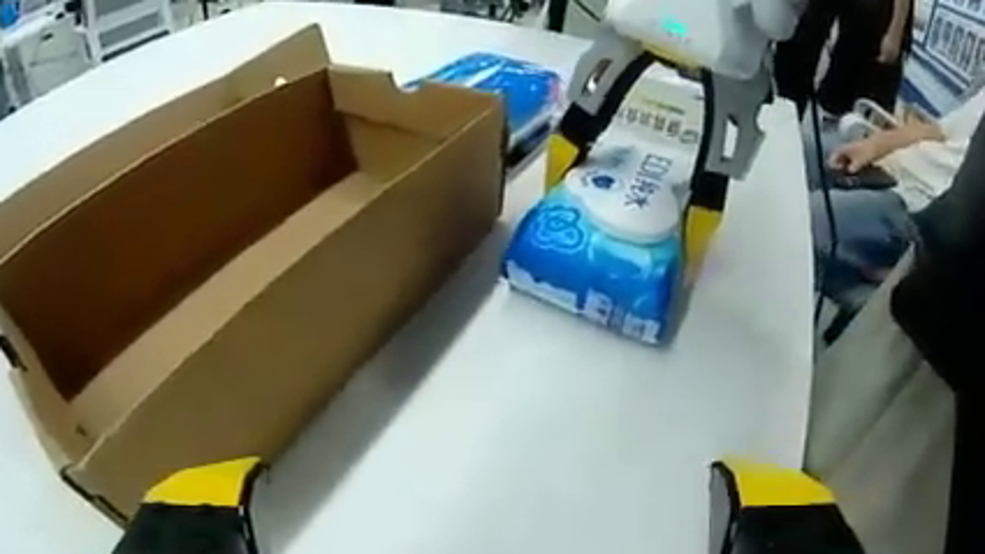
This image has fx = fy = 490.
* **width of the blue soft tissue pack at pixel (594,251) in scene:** 0.08m
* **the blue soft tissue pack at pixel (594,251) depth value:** 0.25m
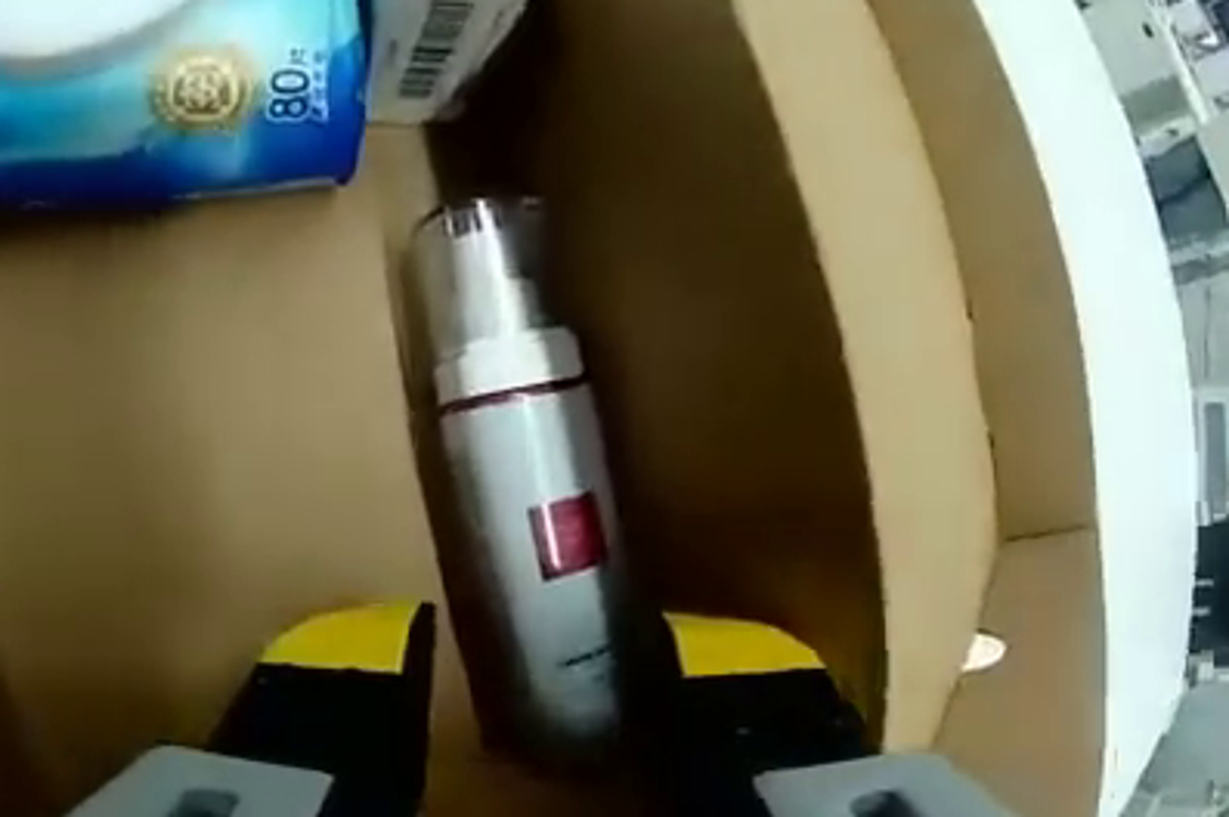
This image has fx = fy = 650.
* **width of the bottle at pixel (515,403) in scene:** 0.03m
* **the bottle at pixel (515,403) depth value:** 0.12m
